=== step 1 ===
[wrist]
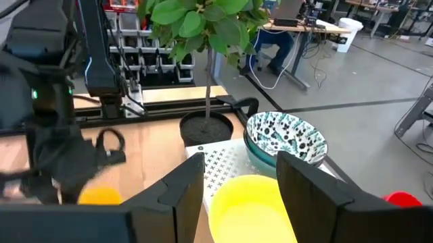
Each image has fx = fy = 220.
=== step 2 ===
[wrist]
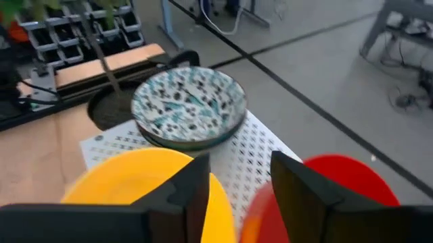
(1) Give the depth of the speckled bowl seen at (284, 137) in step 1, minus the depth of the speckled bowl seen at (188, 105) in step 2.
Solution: 8.7 centimetres
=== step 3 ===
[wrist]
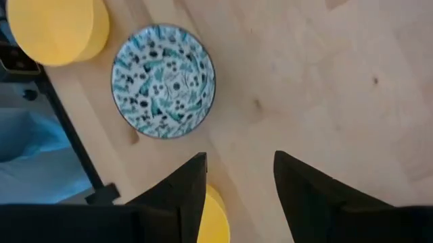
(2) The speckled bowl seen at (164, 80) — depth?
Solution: 28.1 centimetres
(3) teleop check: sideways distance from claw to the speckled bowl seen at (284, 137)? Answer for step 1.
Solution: right 10.2 centimetres
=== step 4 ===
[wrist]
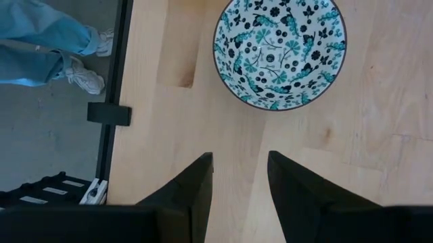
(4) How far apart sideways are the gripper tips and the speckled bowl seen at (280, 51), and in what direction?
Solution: right 5.9 centimetres
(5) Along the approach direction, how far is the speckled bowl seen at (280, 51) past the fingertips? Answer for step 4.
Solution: 16.0 centimetres
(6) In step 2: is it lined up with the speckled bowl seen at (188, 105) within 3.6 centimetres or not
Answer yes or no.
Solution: no
